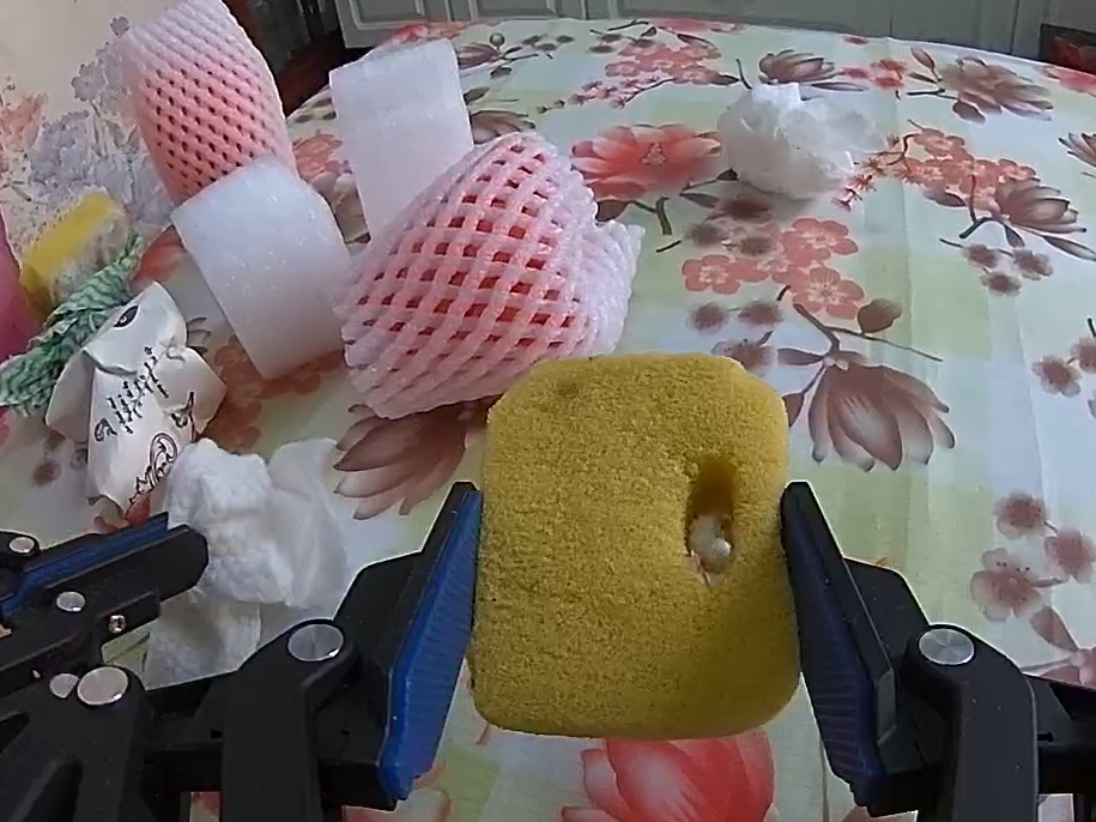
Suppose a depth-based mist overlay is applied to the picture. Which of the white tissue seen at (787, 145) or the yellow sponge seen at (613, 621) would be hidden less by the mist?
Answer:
the yellow sponge
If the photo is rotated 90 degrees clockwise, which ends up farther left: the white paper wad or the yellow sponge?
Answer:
the yellow sponge
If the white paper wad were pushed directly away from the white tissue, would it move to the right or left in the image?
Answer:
left
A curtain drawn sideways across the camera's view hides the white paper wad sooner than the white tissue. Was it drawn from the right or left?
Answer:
left
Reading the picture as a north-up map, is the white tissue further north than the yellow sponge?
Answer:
yes
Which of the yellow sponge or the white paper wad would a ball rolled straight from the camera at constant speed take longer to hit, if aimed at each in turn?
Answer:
the white paper wad
